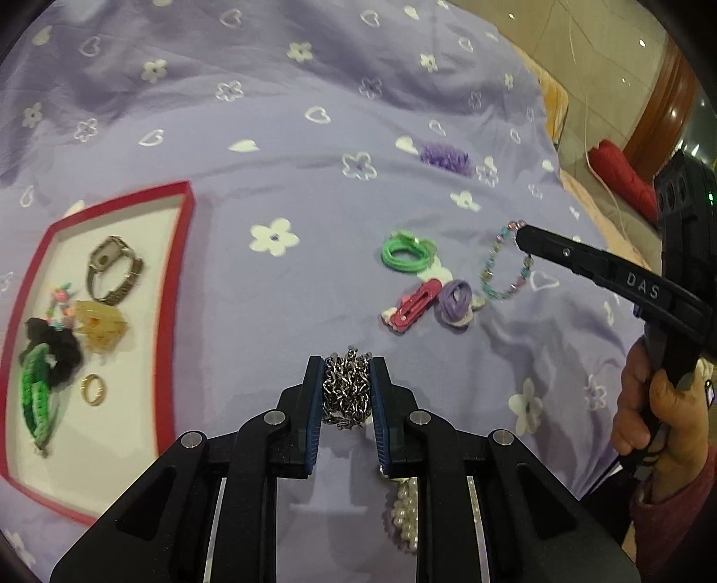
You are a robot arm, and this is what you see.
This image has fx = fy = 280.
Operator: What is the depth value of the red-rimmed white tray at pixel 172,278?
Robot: Around 17.4 cm.
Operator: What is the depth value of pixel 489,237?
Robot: Around 28.6 cm.
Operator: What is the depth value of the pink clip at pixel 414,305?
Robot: Around 21.2 cm.
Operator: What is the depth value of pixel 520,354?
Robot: Around 19.7 cm.
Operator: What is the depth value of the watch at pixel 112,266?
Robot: Around 18.8 cm.
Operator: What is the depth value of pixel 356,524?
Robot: Around 11.6 cm.
